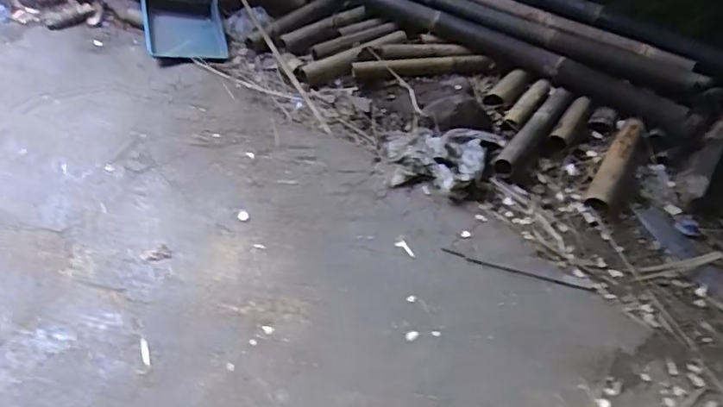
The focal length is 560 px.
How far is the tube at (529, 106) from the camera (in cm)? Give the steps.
Opposite edges: (547, 80), (508, 124)
Physical size: about 19.0 cm
Apparent size = sqrt((547 - 508)^2 + (124 - 80)^2) = 59 px
Depth = focal length * physical size / apparent size = 560 * 19.0 / 59 = 180.3 cm
